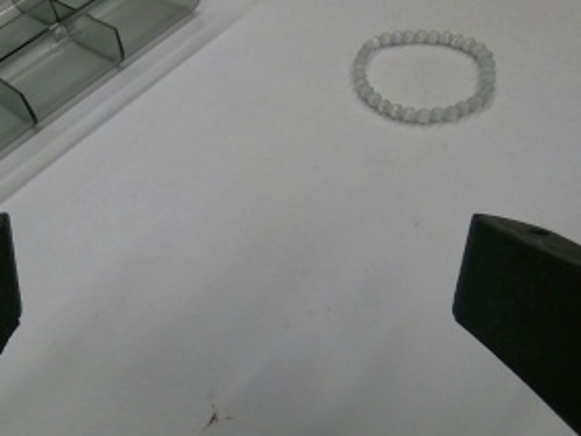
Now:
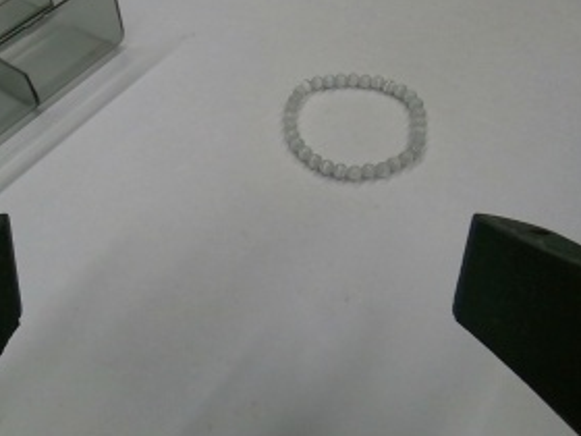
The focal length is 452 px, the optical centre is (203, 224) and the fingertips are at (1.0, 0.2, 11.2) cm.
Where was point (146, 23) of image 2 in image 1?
out of view
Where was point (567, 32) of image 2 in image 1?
out of view
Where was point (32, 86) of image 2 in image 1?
[120, 41]
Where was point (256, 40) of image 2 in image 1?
[325, 4]
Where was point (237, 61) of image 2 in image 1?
[307, 22]
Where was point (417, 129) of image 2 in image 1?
[486, 77]
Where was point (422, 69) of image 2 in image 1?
[491, 25]
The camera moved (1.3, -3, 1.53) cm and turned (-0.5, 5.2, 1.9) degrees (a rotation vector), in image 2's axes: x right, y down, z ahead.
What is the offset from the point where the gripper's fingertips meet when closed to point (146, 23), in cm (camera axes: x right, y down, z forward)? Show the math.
Same point in image 1: out of view, so can't triangulate
Depth ≈ 26.0 cm
Right of the camera = (x − centre x) × depth ÷ focal length = (146 − 203) × 26.0 ÷ 452 = -3.3 cm
Down from the camera = (y − centre y) × depth ÷ focal length = (23 − 224) × 26.0 ÷ 452 = -11.6 cm
Offset = (right, down, depth) − fingertips = (-3.3, -11.6, 26.0) − (1.0, 0.2, 11.2) = (-4.3, -11.8, 14.8) cm
If I closed now, would that point be between the fingertips? no
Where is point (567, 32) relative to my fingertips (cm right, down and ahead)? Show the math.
Same point in image 1: out of view, so can't triangulate
Depth ≈ 22.5 cm
Right of the camera ≈ 18.3 cm
Down from the camera ≈ -9.7 cm
Offset = (right, down, depth) − fingertips = (18.3, -9.7, 22.5) − (1.0, 0.2, 11.2) = (17.3, -9.9, 11.3) cm
If I closed now, would that point be between the fingertips? no
